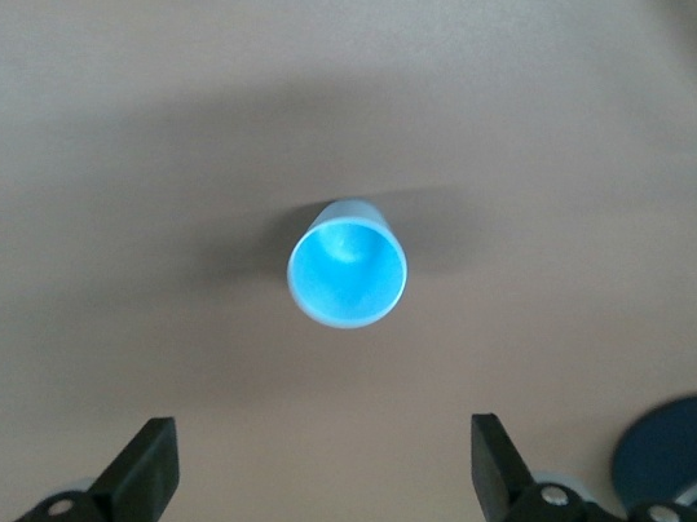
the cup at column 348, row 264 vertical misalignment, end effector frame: up by 0.4 inches
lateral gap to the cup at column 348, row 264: right by 0.2 inches
